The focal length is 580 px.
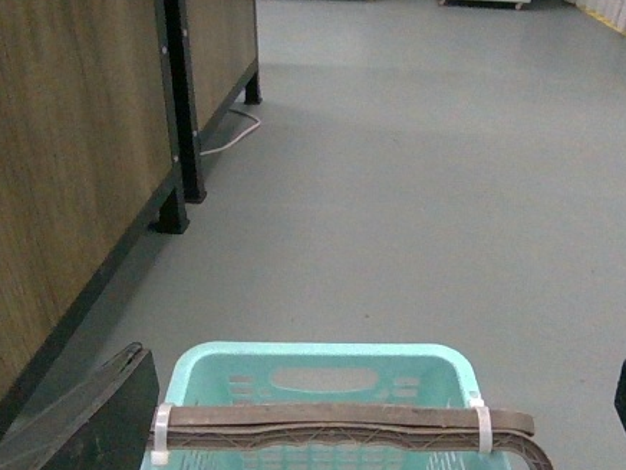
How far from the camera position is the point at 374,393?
598 millimetres

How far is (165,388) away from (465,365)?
39.8 cm

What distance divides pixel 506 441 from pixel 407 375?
261 millimetres

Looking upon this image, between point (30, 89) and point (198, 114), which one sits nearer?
point (30, 89)

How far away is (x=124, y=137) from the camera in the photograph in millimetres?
861

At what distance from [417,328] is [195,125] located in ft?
1.954

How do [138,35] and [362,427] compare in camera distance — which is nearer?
[362,427]

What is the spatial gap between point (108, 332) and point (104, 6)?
462 mm

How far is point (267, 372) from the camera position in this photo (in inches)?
22.51

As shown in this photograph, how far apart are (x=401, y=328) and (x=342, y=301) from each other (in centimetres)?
11.0

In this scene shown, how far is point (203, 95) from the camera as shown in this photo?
1200mm

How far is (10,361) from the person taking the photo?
0.581 meters

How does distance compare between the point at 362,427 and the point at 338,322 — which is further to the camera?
the point at 338,322

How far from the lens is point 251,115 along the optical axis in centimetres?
169.5

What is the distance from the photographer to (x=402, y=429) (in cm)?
32.7

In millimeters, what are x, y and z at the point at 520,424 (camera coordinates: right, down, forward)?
(122, 111, 329)

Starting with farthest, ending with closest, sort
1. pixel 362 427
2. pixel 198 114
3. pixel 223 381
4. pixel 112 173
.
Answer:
pixel 198 114
pixel 112 173
pixel 223 381
pixel 362 427

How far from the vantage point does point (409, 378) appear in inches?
23.10

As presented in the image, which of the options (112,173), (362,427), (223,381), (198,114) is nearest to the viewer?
(362,427)

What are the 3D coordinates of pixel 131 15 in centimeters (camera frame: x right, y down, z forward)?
(-27.3, -33.1, 87.5)

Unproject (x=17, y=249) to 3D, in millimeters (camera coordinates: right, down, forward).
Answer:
(-302, 15, 594)

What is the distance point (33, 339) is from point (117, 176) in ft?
0.968

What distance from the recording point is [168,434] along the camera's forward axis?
1.130 feet
